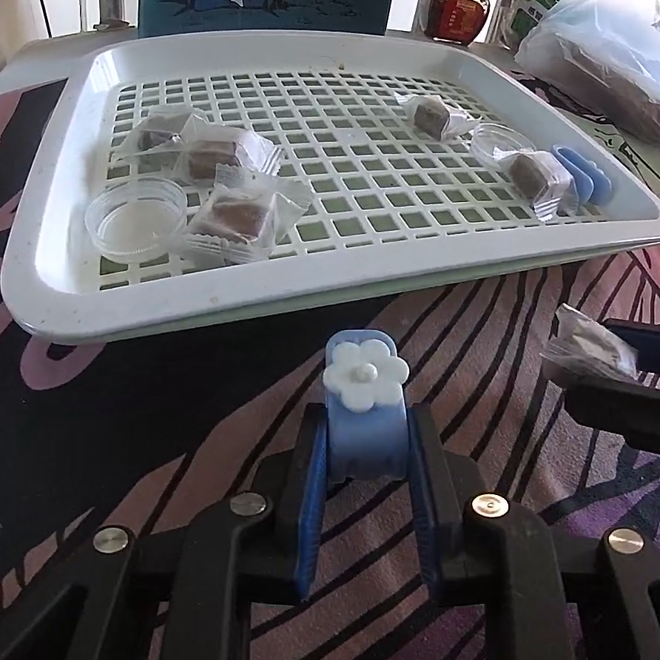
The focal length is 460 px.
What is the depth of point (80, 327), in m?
0.103
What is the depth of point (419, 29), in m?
0.538
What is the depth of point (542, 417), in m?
0.156
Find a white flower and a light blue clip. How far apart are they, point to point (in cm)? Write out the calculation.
White flower: pixel (367, 376), depth ≈ 11.7 cm
Light blue clip: pixel (367, 443), depth ≈ 10.9 cm
Difference in the image plane ≈ 1.6 cm
Depth difference = 11.7 - 10.9 = 0.8 cm
Straight-line distance = sqrt(difference in the image plane^2 + depth difference^2) = sqrt(1.6^2 + 0.8^2) = 1.8 cm
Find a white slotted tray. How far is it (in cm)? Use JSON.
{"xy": [408, 212], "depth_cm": 20.3}
